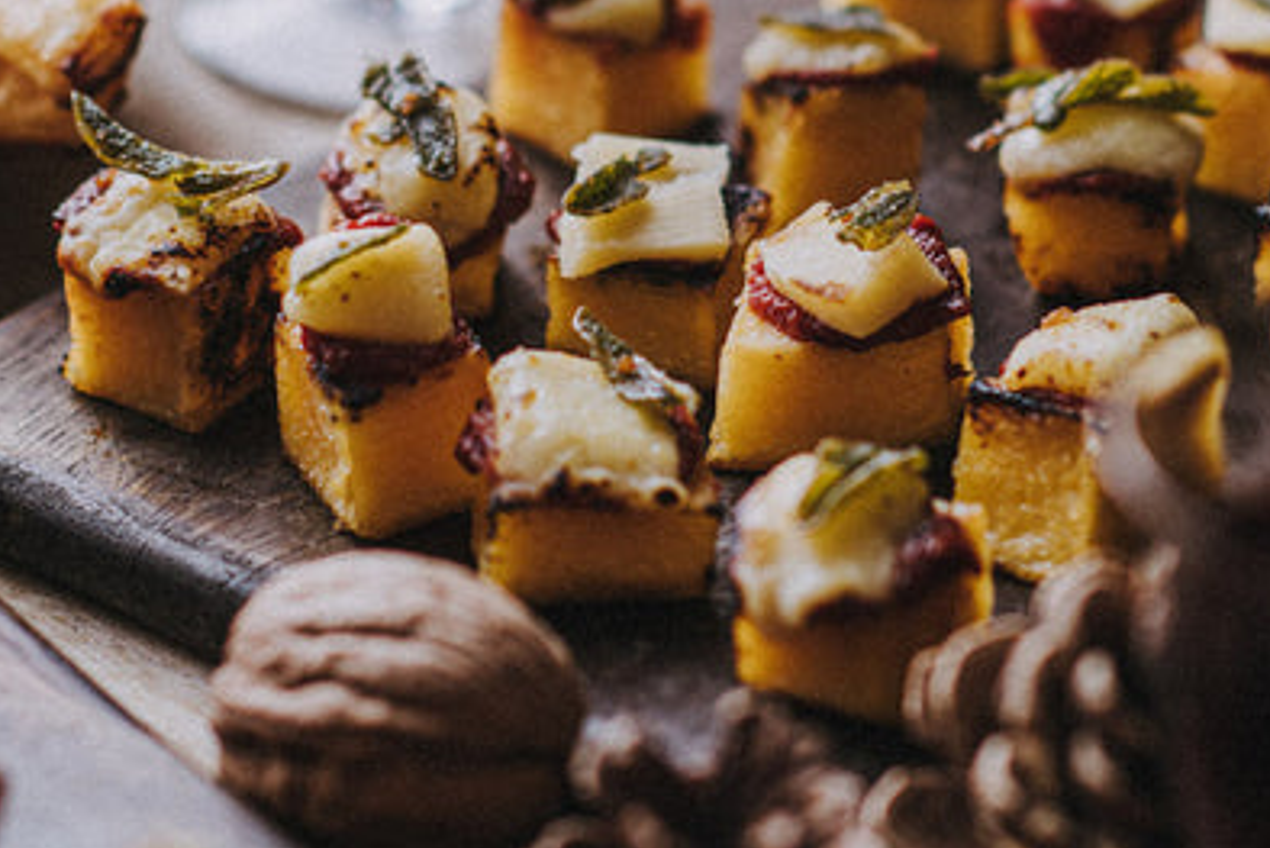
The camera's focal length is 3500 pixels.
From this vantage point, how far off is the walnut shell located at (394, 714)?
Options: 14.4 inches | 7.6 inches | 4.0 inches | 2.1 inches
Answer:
14.4 inches
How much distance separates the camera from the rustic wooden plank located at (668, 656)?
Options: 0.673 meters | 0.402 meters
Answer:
0.402 meters
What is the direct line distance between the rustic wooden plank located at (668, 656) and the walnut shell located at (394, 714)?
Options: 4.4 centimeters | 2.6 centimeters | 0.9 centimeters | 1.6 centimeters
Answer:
4.4 centimeters
